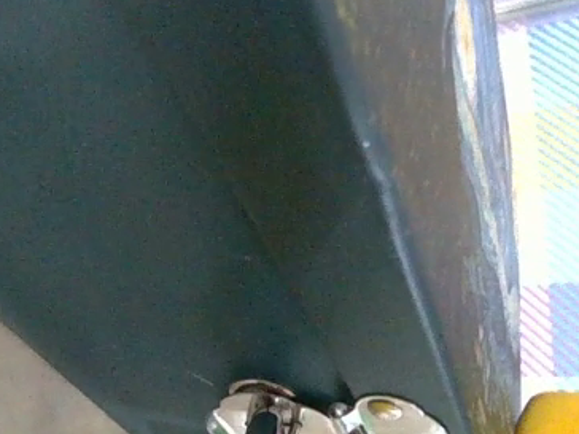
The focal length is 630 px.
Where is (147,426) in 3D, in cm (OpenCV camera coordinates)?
(-2.9, 4.3, 12.4)

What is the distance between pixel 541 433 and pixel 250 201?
0.12 metres

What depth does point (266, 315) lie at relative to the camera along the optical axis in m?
0.08

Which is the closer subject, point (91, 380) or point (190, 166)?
point (190, 166)

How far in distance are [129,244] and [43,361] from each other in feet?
0.17

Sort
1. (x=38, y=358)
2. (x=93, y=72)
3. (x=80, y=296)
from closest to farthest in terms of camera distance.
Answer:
1. (x=93, y=72)
2. (x=80, y=296)
3. (x=38, y=358)

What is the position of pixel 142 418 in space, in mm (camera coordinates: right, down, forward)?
(-29, 40, 120)

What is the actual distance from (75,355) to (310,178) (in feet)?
0.21

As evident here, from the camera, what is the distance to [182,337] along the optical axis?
0.292 feet

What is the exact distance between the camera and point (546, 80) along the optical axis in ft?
2.13

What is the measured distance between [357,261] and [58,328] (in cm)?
5.6

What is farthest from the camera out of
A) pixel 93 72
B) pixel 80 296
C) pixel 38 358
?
pixel 38 358

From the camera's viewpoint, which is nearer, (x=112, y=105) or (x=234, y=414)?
(x=112, y=105)

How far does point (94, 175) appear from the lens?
0.07 meters

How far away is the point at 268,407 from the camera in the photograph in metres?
0.09

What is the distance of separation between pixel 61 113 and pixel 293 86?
0.03 meters

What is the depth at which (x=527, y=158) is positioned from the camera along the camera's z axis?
639 millimetres

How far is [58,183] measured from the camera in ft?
0.23

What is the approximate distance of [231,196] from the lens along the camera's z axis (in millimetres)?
64

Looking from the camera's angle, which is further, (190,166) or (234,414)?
(234,414)

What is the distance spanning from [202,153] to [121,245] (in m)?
0.02

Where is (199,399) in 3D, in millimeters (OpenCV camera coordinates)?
(-15, 31, 104)

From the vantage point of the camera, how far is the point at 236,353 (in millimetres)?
88
